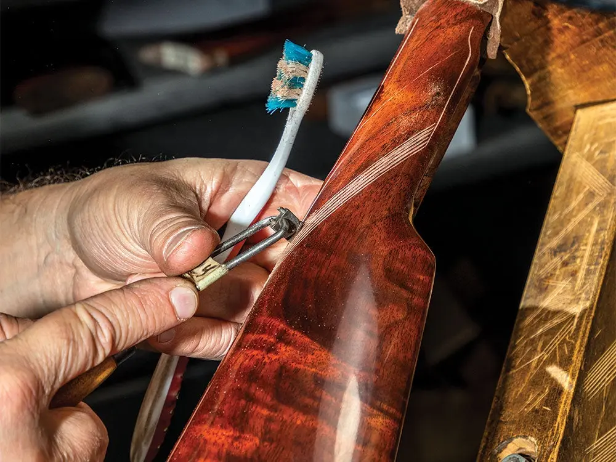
the toothbrush located at column 279, row 97 z-depth (m) = 0.373
object width the worn bristles located at column 289, row 77 (m) = 0.012
the worn bristles located at column 289, row 77 depth estimate (m) = 0.369
longest side of the worn bristles located at column 289, row 77 (m) = 0.031
